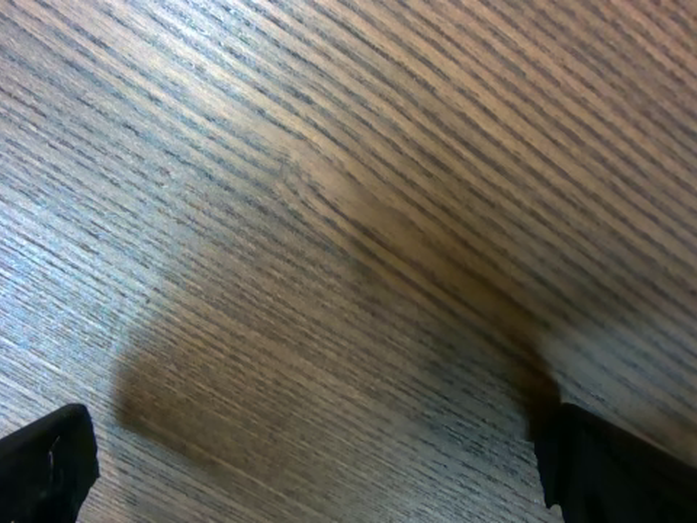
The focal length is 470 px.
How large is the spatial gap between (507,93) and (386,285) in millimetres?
42

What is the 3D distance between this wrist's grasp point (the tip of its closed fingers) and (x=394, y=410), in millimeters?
16

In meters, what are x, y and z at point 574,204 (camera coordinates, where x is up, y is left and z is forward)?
(0.011, -0.042, 0.090)

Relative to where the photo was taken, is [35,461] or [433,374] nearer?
[35,461]

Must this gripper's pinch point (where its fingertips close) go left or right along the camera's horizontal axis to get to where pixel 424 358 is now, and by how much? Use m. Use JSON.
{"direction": "right", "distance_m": 0.021}

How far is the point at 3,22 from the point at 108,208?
0.04 metres

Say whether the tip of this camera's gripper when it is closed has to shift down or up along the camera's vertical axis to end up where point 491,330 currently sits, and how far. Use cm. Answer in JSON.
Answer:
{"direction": "up", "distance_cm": 2.0}

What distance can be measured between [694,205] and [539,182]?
2.9 cm

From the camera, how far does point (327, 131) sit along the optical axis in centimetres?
8.7

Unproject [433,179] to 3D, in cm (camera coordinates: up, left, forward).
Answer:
(1.5, -1.6, 8.9)

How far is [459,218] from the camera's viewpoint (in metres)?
0.09

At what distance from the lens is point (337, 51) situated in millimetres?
84

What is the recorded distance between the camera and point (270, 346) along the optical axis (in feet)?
0.32

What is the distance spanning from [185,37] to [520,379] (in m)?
0.09

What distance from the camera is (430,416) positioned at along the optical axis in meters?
0.10

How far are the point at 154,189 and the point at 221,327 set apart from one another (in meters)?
0.03

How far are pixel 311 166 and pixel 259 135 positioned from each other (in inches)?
0.44

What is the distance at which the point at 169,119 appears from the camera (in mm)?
87

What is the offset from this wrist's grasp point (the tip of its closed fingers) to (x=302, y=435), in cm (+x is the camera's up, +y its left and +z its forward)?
(-0.4, 0.5, 0.7)

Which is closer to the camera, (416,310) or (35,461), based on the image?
(35,461)

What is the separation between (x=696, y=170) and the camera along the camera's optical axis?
0.09m

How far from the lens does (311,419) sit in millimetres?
101

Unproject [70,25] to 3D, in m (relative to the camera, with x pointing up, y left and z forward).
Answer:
(0.043, 0.051, 0.083)

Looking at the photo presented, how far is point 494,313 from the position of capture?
9.5cm
